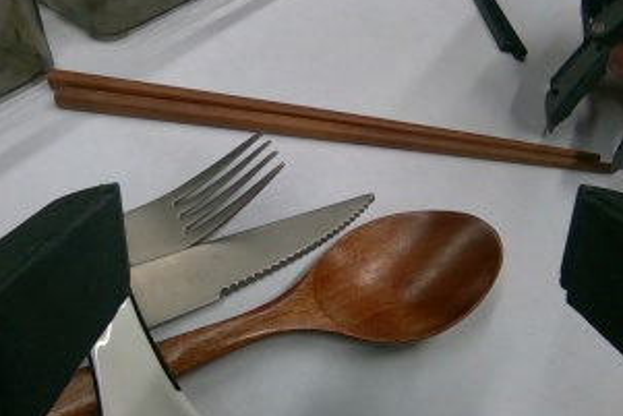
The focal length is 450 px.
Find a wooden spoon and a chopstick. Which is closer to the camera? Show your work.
Wooden spoon: pixel (402, 278), depth: about 14.1 cm
Chopstick: pixel (85, 92), depth: about 18.2 cm
Compare the depths: 14.1 < 18.2
Answer: wooden spoon
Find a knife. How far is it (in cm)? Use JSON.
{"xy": [183, 280], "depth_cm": 13.8}
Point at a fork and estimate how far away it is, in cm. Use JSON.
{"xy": [176, 218], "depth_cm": 15.3}
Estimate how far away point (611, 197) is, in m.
0.076
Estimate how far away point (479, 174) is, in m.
0.196
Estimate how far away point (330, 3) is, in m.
0.274
